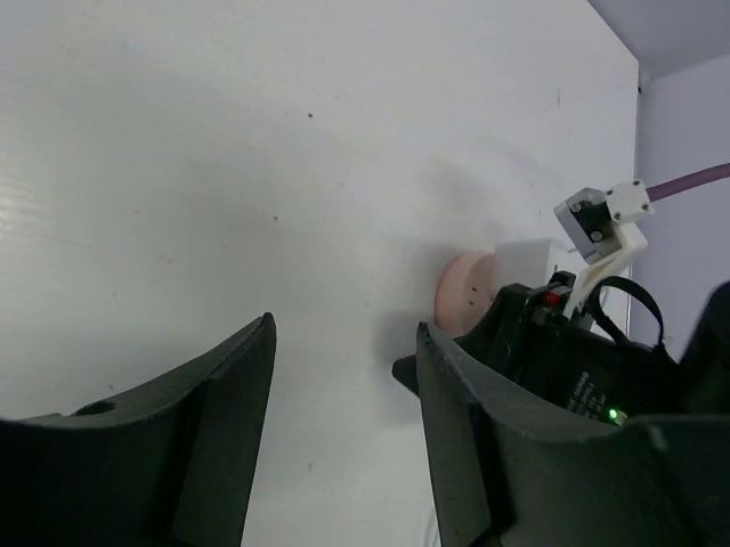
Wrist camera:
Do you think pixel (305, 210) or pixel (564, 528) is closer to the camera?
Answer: Should be pixel (564, 528).
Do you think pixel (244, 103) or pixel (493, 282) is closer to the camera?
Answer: Should be pixel (244, 103).
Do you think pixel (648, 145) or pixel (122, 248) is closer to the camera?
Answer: Should be pixel (122, 248).
